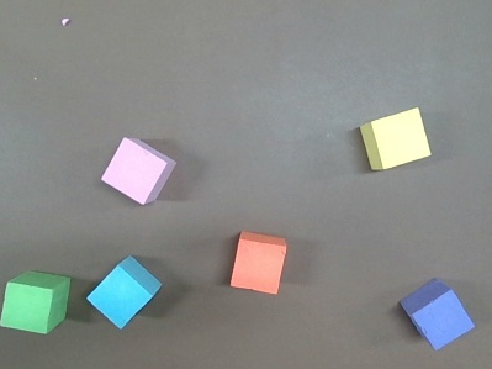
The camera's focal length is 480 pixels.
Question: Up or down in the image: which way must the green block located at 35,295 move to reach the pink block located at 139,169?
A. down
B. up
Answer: B

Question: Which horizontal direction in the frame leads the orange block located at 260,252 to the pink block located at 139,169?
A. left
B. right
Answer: A

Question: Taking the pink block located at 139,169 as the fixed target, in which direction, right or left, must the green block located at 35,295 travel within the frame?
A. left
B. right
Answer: B

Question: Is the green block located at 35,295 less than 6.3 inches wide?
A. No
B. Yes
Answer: B

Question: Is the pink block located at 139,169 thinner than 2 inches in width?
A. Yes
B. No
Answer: B

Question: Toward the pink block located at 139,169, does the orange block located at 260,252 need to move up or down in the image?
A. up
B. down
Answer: A

